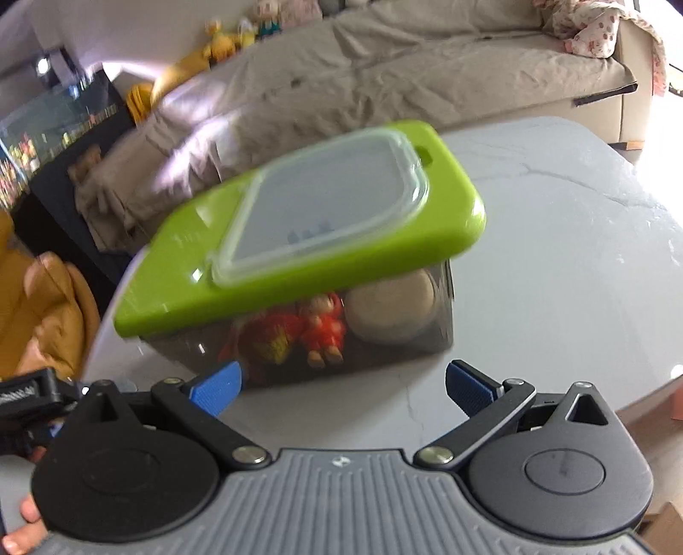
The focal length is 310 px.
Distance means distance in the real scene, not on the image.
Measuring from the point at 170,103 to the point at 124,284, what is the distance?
1244 mm

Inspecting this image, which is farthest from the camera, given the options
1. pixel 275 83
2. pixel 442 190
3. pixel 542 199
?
pixel 275 83

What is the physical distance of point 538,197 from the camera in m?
0.390

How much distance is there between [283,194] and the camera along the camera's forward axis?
0.286 meters

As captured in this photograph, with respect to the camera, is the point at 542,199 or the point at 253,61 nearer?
the point at 542,199

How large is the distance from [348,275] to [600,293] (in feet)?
0.972

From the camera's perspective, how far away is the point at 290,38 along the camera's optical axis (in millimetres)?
1165

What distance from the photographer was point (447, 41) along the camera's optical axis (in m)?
1.015

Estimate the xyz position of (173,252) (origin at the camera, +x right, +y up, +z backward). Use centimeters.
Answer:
(-18.0, 3.6, -30.3)

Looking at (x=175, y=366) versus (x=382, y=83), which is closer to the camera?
(x=175, y=366)

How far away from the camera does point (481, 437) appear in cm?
6.3

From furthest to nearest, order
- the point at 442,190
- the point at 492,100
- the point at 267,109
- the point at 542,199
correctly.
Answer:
the point at 267,109, the point at 492,100, the point at 542,199, the point at 442,190

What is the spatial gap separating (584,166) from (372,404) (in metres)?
0.507

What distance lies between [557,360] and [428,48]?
129.3cm

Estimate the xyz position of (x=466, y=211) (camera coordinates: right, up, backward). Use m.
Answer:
(0.076, 0.046, -0.181)

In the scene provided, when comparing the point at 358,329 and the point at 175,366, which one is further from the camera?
the point at 175,366

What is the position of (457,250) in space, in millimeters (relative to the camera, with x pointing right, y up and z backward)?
(68, 21, -178)

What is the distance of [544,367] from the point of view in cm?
25.5

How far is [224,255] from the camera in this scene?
0.803 feet

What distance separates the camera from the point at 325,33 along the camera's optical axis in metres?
1.142

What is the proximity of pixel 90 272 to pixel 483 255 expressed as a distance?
164.4cm

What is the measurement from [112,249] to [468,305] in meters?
1.596

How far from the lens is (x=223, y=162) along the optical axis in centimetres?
100.6
